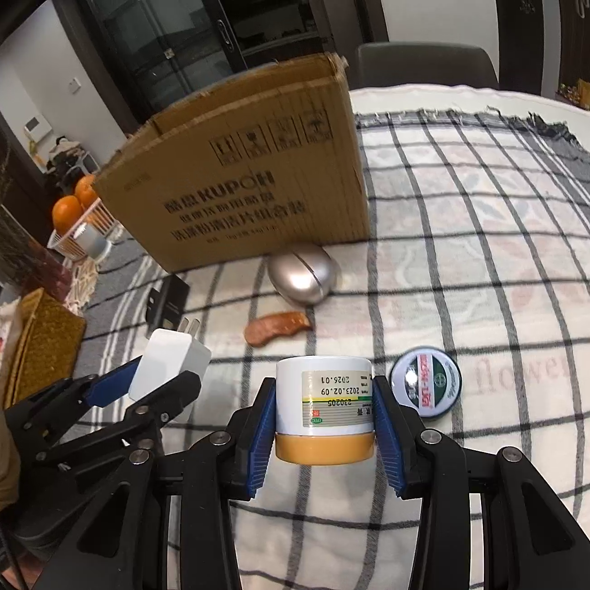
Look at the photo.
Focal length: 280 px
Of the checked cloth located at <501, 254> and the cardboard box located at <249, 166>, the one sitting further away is the checked cloth.
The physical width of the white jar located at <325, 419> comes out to 3.5 cm.
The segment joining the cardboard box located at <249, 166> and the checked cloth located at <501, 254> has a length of 21.9 cm.
